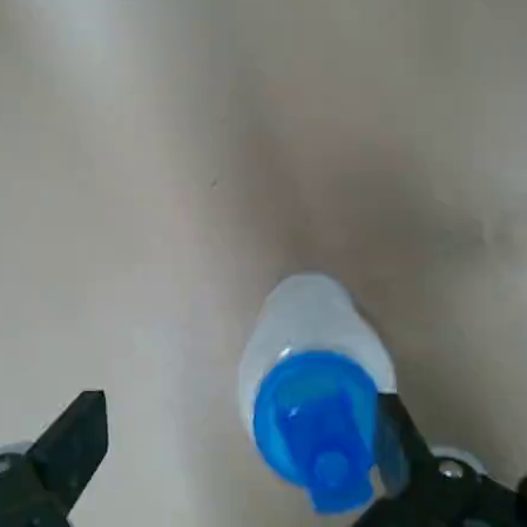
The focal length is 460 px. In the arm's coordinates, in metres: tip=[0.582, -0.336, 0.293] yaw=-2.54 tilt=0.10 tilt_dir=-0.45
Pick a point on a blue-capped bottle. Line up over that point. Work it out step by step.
Blue-capped bottle: pixel (316, 365)
Where the gripper would land: (264, 337)
Error right in the image ~ 0.027 m
Error up in the image ~ 0.000 m
Image right, in the arm's axes = (cos(yaw), sin(yaw)) = (cos(-2.54), sin(-2.54)) = (-0.824, -0.566)
Image up, in the arm's axes = (-sin(yaw), cos(yaw)) = (0.566, -0.824)
Move = error right * image right + error up * image up = 0.027 * (-0.824, -0.566) + 0.000 * (0.566, -0.824) = (-0.022, -0.015) m
Goal = tip + move = (0.582, -0.336) + (-0.022, -0.015) = (0.560, -0.351) m
Distance to move = sqrt((-0.022)**2 + (-0.015)**2) = 0.027 m
Lined up already (within 0.02 m)? 0.027 >= 0.02, so no
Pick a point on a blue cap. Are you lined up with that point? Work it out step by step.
Blue cap: pixel (316, 403)
Where the gripper would land: (264, 337)
Error right in the image ~ 0.026 m
Error up in the image ~ -0.013 m
Image right, in the arm's axes = (cos(yaw), sin(yaw)) = (cos(-2.54), sin(-2.54)) = (-0.824, -0.566)
Image up, in the arm's axes = (-sin(yaw), cos(yaw)) = (0.566, -0.824)
Move = error right * image right + error up * image up = 0.026 * (-0.824, -0.566) + (-0.013) * (0.566, -0.824) = (-0.029, -0.004) m
Goal = tip + move = (0.582, -0.336) + (-0.029, -0.004) = (0.553, -0.340) m
Distance to move = sqrt((-0.029)**2 + (-0.004)**2) = 0.029 m
Lined up (within 0.02 m)? 0.029 >= 0.02, so no
